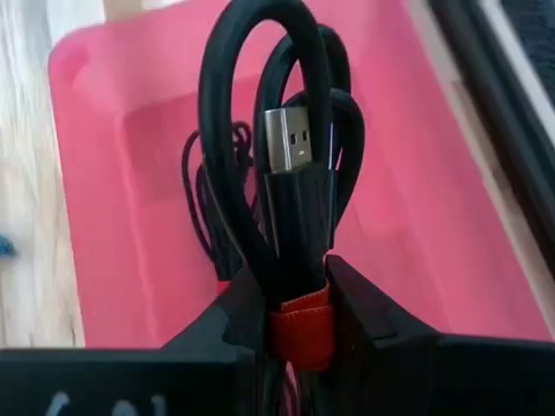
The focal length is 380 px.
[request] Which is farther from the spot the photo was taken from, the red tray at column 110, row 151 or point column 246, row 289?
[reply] the red tray at column 110, row 151
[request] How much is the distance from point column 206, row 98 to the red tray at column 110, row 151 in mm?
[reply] about 209 millimetres
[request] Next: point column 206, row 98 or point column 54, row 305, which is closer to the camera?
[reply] point column 206, row 98
